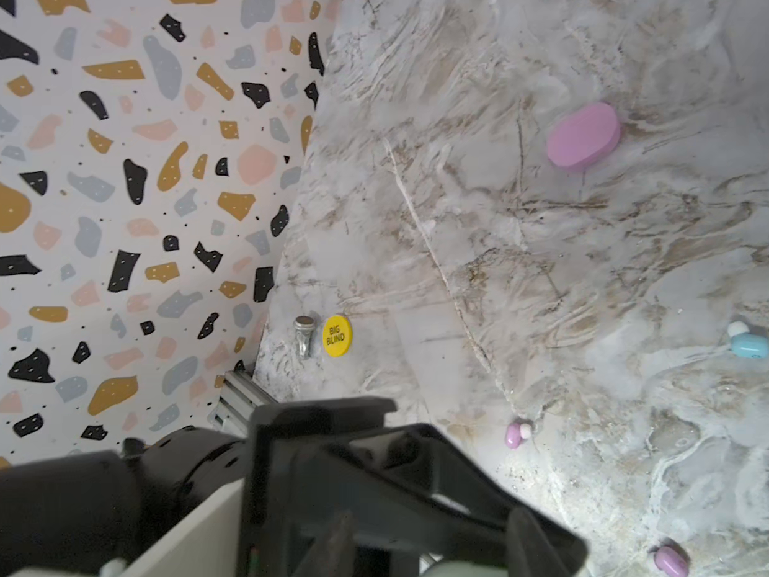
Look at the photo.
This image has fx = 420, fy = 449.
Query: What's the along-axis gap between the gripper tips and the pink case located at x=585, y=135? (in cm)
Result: Roughly 30.8 cm.
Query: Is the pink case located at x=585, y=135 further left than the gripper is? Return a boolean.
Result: False
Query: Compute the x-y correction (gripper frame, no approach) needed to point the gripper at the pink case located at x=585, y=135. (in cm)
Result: Right by 12.7 cm, then up by 4.5 cm.
